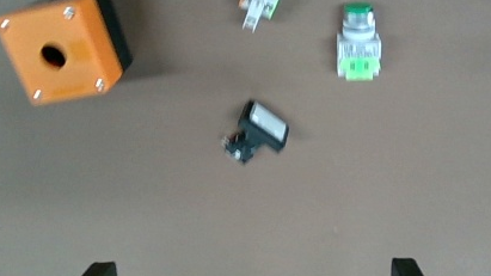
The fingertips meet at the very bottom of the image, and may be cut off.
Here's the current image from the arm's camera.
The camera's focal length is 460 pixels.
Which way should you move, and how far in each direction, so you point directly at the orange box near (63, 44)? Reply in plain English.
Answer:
17.1 centimeters to the left and 8.5 centimeters up to line up with the orange box near (63, 44).
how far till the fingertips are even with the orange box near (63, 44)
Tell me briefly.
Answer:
Around 21.8 centimeters forward.
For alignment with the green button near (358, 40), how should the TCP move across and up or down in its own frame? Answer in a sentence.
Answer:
The gripper should go 7.3 centimeters to the right and 8.9 centimeters up.
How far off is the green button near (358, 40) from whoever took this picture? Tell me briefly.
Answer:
40.3 centimeters, roughly.
